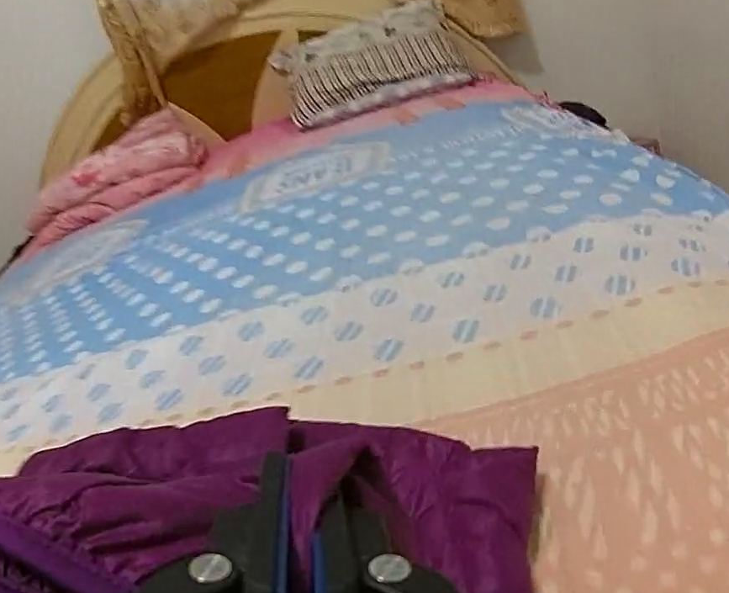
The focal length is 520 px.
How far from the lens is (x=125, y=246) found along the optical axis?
996 mm

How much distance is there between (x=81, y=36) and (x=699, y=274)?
2.003m

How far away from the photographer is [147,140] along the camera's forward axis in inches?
57.17

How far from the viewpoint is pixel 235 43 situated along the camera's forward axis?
1.586 metres

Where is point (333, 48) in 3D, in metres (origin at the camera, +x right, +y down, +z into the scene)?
(-0.076, -0.784, 1.501)

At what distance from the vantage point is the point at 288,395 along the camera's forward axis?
42.9cm

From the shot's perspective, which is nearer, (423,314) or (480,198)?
(423,314)

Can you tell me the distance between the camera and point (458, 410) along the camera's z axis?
0.361 meters

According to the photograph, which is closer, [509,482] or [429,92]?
[509,482]

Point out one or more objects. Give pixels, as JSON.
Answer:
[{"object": "shiny purple quilted jacket", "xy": [157, 504]}, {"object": "wide bed", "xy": [728, 479]}]

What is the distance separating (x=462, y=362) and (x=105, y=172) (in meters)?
1.334

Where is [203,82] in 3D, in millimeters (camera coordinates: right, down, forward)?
(-543, -767, 1651)

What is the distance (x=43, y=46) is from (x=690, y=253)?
211.0 centimetres

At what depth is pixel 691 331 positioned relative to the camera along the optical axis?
34.6 cm

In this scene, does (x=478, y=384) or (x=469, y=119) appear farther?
(x=469, y=119)

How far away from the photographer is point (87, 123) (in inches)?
66.29

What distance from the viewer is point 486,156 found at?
0.822 metres

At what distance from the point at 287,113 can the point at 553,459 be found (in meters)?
1.637
